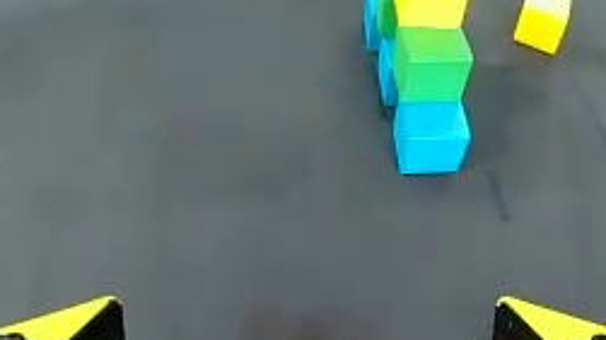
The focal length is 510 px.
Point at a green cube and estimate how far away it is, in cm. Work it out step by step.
Pixel: (433, 54)
Opposite edges: (397, 65), (472, 65)
Span in the image = 472 - 397 = 75 px
Real span ≈ 3.5 cm
Depth = focal length · real span / span in the image = 510 · 3.5 / 75 = 23.8 cm
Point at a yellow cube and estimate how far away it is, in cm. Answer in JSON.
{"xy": [544, 13], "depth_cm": 29.9}
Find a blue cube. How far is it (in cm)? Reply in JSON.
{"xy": [433, 133], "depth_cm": 23.5}
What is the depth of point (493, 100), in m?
0.289
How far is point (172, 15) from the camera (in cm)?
33.3
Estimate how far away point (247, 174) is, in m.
0.254
